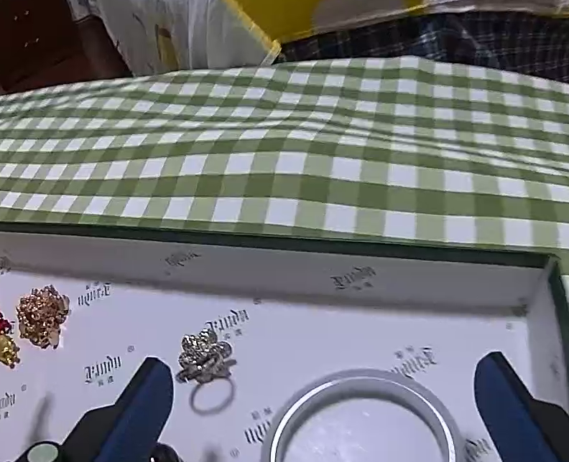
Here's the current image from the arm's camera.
Query: Tell me by how much the surface at (304,223) is farther from the camera than the surface at (513,267). In cm, please.
Result: 6.5 centimetres.
Query: Where along the depth axis is the surface at (248,189), counting from the camera? In cm, please.
Result: 22.6 centimetres.
Query: If I'm looking through this camera, how far away is the surface at (12,399)? In cm, please.
Result: 16.5 centimetres.
Query: I need the actual distance from the surface at (513,267) to the surface at (304,223), not the on-screen one. In cm, please.
Result: 10.0 centimetres.
Query: Distance from camera: which is greater, the surface at (275,184) or the surface at (82,191)?
Result: The surface at (82,191).
Query: Measure how far the surface at (12,399) and the surface at (248,189) are from each other. In cm, please.
Result: 15.8 centimetres.
Query: Depth estimate for the surface at (329,70), please. In cm, please.
Result: 34.4 centimetres.
